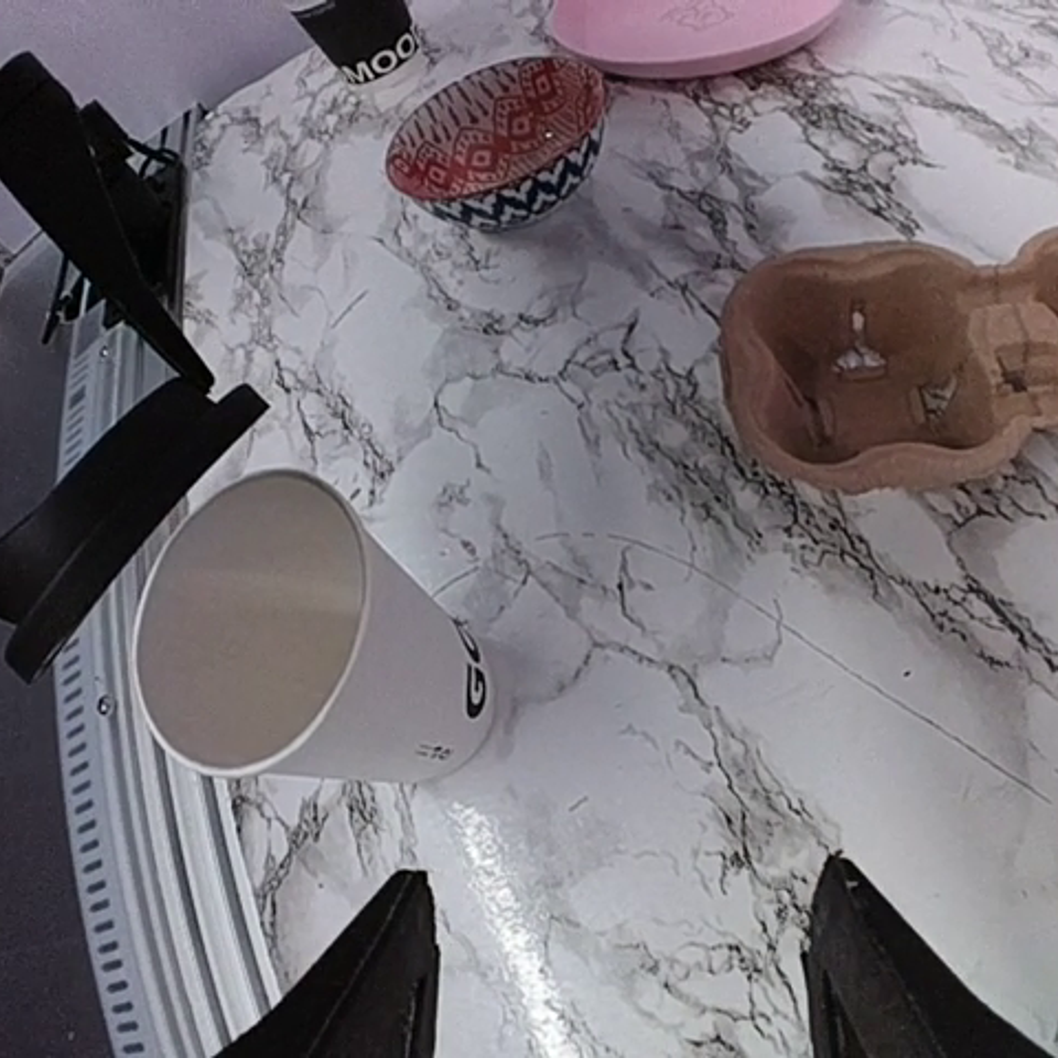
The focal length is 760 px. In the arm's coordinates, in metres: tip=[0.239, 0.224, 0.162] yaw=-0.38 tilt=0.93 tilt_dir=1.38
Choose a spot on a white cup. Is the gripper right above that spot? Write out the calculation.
White cup: at (239, 627)
Spot straight below the gripper: (735, 881)
Error right in the picture: about -0.139 m
Error up in the picture: about 0.073 m
Picture right, in the arm's axes = (cos(yaw), sin(yaw)) = (cos(-0.38), sin(-0.38)) = (0.929, -0.371)
Picture up, in the arm's axes = (-sin(yaw), cos(yaw)) = (0.371, 0.929)
Move = error right * picture right + error up * picture up = -0.139 * (0.929, -0.371) + 0.073 * (0.371, 0.929) = (-0.102, 0.119) m
Target = tip + move = (0.239, 0.224) + (-0.102, 0.119) = (0.137, 0.343) m
Length of the move = sqrt((-0.102)^2 + 0.119^2) = 0.157 m
Lined up (within 0.02 m)? 0.157 >= 0.02, so no
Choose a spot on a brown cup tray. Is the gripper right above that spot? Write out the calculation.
Brown cup tray: at (884, 364)
Spot straight below the gripper: (735, 881)
Error right in the picture: about 0.075 m
Error up in the picture: about 0.187 m
Picture right, in the arm's axes = (cos(yaw), sin(yaw)) = (cos(-0.38), sin(-0.38)) = (0.929, -0.371)
Picture up, in the arm's axes = (-sin(yaw), cos(yaw)) = (0.371, 0.929)
Move = error right * picture right + error up * picture up = 0.075 * (0.929, -0.371) + 0.187 * (0.371, 0.929) = (0.139, 0.146) m
Target = tip + move = (0.239, 0.224) + (0.139, 0.146) = (0.378, 0.370) m
Length of the move = sqrt(0.139^2 + 0.146^2) = 0.202 m
Lined up (within 0.02 m)? 0.202 >= 0.02, so no
